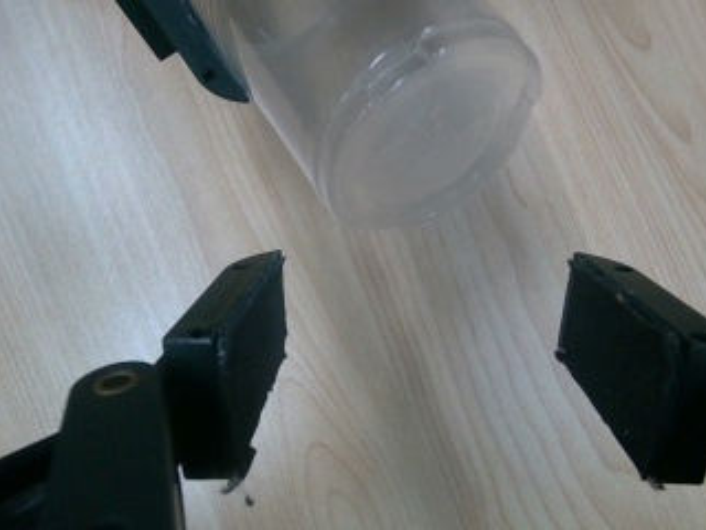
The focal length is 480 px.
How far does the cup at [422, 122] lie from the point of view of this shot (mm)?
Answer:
Its depth is about 92 millimetres.
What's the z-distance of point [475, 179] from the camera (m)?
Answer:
0.112 metres.
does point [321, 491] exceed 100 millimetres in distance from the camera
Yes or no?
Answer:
Yes.
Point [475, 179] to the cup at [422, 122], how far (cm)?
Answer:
It comes to 2.7 centimetres.
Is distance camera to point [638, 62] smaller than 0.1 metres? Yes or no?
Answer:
No.
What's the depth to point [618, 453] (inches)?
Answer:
The camera is 8.4 inches from point [618, 453].
